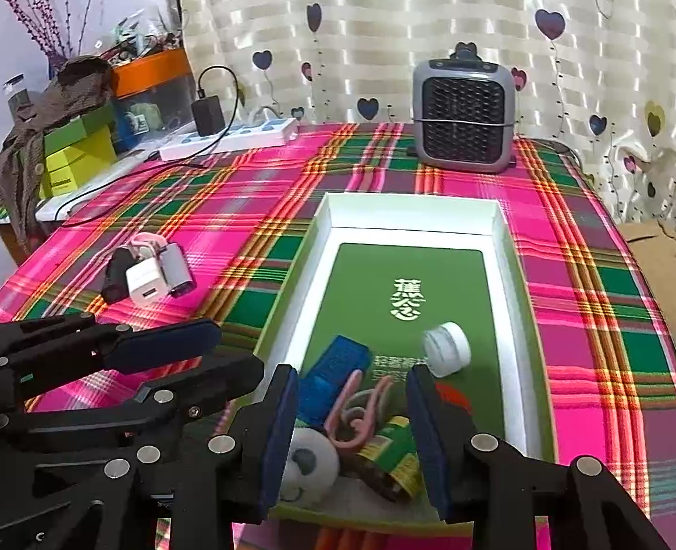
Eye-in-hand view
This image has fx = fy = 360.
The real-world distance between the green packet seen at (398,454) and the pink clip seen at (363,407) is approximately 4 centimeters.
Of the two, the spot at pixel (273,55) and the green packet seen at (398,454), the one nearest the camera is the green packet seen at (398,454).
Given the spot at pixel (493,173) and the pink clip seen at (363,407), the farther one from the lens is the spot at pixel (493,173).
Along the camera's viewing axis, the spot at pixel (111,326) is 14 centimeters out.
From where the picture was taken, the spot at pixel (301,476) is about 14 centimeters away.
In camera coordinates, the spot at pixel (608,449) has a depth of 13 centimeters.
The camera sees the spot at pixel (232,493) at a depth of 7 centimeters.
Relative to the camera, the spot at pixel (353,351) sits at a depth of 20 centimeters.
